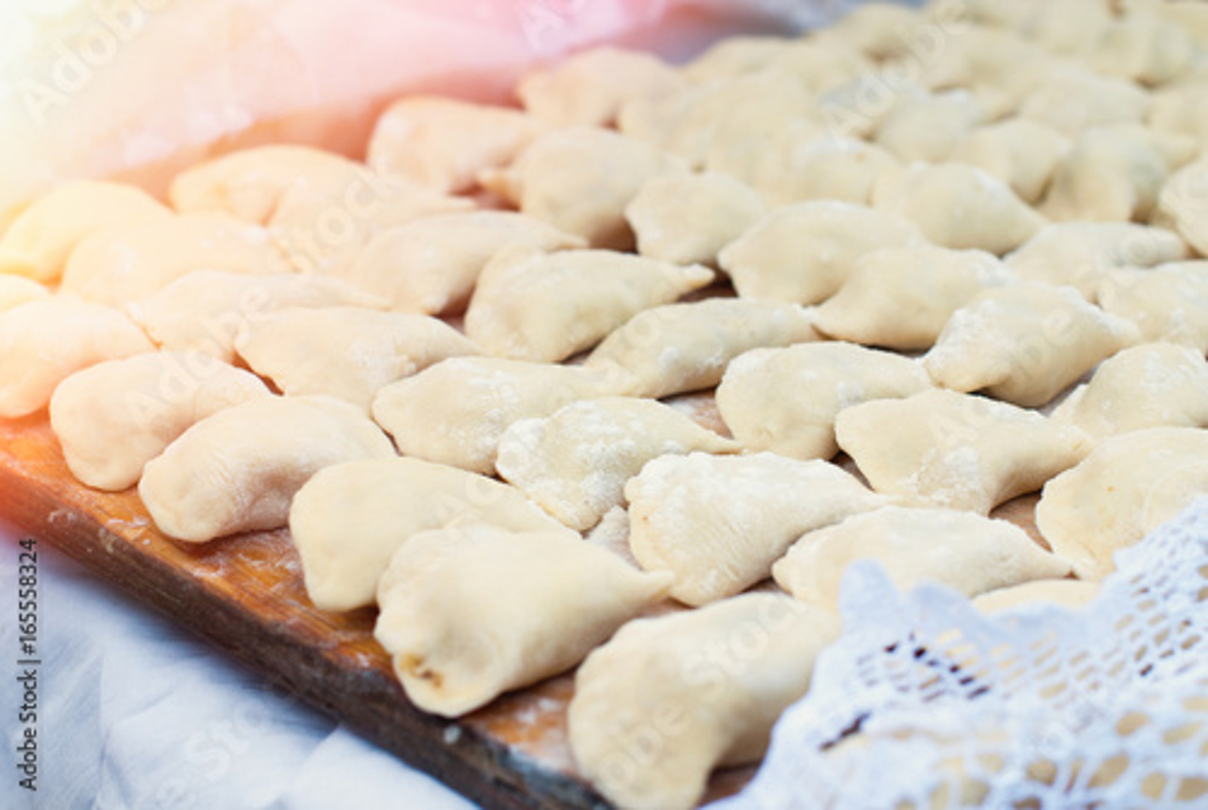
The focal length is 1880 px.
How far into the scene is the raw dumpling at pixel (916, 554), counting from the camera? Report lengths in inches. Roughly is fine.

Estimated at 20 in.

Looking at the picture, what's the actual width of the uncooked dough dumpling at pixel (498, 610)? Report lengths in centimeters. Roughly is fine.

Maybe 4 cm.

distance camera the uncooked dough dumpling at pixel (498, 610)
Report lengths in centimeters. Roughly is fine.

Its depth is about 49 cm.

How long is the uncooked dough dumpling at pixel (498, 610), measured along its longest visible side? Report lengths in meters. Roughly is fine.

0.08 m end to end.

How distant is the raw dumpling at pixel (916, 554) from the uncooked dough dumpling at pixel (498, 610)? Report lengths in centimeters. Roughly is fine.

It comes to 11 cm.

